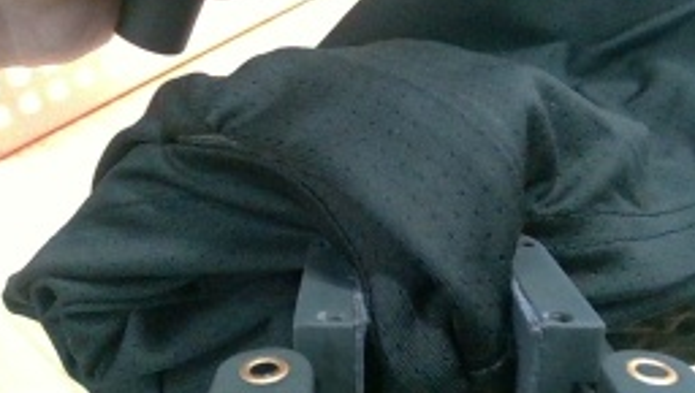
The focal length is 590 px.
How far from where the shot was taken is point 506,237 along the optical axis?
8.6cm

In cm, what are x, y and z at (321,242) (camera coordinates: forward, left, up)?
(9.5, 0.4, -0.8)

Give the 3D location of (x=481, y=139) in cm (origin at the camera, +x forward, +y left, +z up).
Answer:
(9.0, -2.0, 0.9)

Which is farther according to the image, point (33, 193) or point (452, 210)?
point (33, 193)

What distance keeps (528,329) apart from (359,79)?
0.157 feet

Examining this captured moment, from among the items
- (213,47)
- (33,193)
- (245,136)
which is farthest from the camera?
(213,47)

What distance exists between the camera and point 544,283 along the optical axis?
82mm

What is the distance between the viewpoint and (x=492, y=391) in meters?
0.080

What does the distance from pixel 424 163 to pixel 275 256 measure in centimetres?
2.8

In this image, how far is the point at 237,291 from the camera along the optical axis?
0.323 feet

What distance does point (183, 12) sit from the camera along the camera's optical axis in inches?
6.75

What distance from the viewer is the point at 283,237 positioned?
9.6 centimetres

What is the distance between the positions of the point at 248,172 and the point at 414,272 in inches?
1.24

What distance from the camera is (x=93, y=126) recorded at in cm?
31.4

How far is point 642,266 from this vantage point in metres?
0.105

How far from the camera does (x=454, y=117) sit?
0.300 feet

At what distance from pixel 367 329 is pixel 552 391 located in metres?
0.026

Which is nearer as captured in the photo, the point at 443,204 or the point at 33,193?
the point at 443,204

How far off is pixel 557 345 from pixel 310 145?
4.6 cm

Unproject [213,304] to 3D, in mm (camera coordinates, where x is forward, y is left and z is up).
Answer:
(98, 22, -18)

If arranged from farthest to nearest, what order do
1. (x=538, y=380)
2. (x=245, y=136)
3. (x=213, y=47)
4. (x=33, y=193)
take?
(x=213, y=47), (x=33, y=193), (x=245, y=136), (x=538, y=380)

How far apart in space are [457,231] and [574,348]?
0.075 ft

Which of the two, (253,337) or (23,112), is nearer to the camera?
(253,337)
